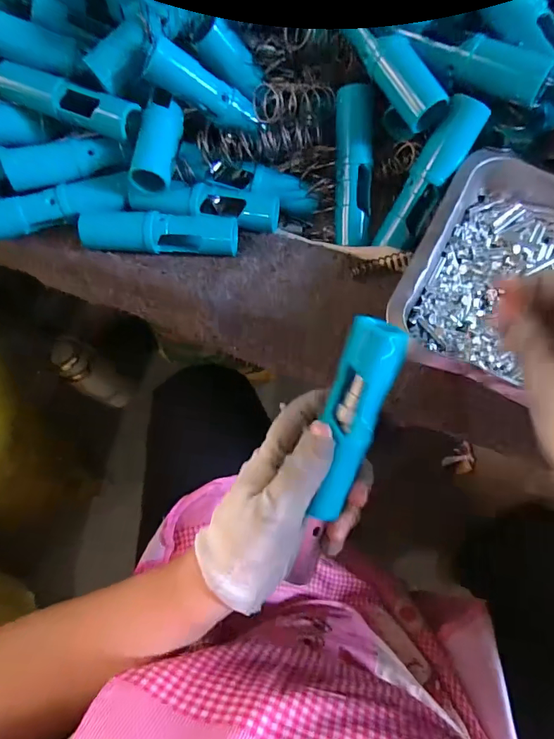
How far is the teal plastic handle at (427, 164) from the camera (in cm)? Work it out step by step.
Edge pixels: (475, 98), (388, 246)
True size ~ 13.0 cm
Apparent size = sqrt((475 - 388)**2 + (246 - 98)**2) = 172 px
Focal length ~ 430 px
Distance from the camera = focal length * true size / apparent size = 430 * 13.0 / 172 = 32.5 cm
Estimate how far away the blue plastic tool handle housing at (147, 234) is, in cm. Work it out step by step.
Edge pixels: (77, 230), (238, 235)
True size ~ 12.7 cm
Apparent size = sqrt((238 - 77)**2 + (235 - 230)**2) = 161 px
Distance from the camera = focal length * true size / apparent size = 430 * 12.7 / 161 = 33.9 cm
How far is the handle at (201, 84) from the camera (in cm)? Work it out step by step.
Edge pixels: (148, 53), (258, 127)
True size ~ 10.2 cm
Apparent size = sqrt((258 - 148)**2 + (127 - 53)**2) = 133 px
Distance from the camera = focal length * true size / apparent size = 430 * 10.2 / 133 = 33.0 cm
